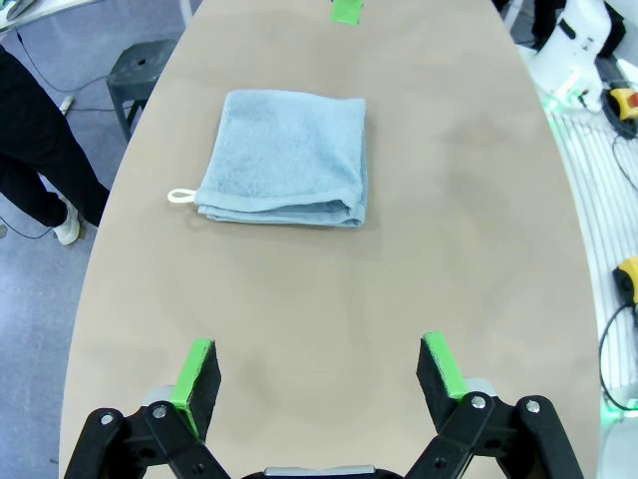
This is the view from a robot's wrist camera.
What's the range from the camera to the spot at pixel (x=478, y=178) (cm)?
40.8 cm.
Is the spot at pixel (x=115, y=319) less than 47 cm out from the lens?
Yes.
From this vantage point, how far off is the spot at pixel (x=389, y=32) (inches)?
20.4 in.
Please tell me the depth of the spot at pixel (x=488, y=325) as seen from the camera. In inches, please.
13.3 in.
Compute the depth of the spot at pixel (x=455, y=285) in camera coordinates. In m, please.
0.353 m.
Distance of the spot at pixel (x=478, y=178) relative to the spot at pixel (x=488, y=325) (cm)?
18.0 cm.
